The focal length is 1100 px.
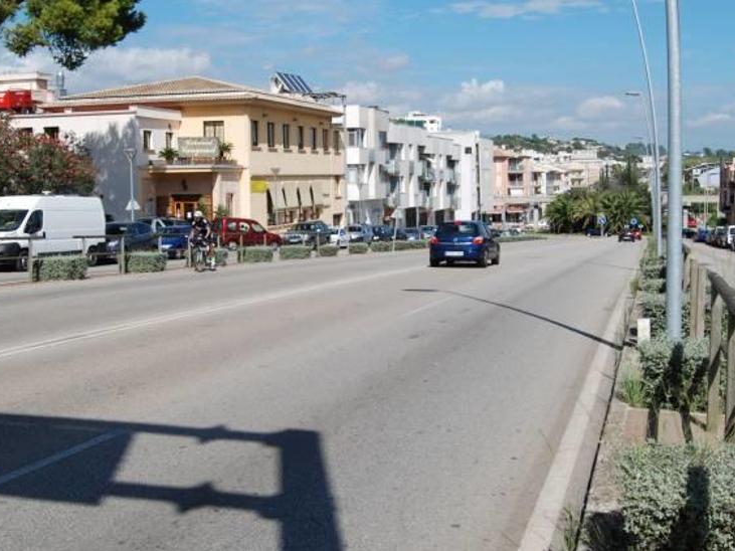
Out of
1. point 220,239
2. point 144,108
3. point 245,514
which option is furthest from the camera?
point 144,108

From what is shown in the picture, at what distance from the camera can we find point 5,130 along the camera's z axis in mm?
44918

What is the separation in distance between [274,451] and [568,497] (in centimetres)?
212

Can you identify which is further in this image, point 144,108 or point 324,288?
point 144,108

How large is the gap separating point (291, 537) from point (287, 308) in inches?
525

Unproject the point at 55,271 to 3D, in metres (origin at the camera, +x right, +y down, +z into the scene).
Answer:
(-7.57, -0.09, 26.69)

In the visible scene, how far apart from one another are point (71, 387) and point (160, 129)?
49.6m

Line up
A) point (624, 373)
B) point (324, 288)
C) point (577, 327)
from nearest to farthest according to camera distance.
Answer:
point (624, 373) < point (577, 327) < point (324, 288)

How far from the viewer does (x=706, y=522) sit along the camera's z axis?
462cm

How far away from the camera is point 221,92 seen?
60.5 meters

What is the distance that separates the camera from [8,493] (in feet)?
21.4

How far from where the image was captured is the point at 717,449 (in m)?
5.36

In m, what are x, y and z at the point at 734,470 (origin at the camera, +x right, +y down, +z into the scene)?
(1.60, 0.85, 4.77)

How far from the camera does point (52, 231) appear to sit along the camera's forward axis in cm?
3590

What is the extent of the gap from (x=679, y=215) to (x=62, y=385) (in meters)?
6.65

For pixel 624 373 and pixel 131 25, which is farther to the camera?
pixel 131 25

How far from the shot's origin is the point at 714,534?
455 cm

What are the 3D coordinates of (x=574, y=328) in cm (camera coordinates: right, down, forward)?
(317, 81, 1681)

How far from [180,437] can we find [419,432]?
1856mm

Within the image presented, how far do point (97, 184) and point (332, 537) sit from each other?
52.0 meters

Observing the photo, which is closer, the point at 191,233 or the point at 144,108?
the point at 191,233

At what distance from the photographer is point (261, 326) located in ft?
52.6

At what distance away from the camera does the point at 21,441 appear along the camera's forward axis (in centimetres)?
790
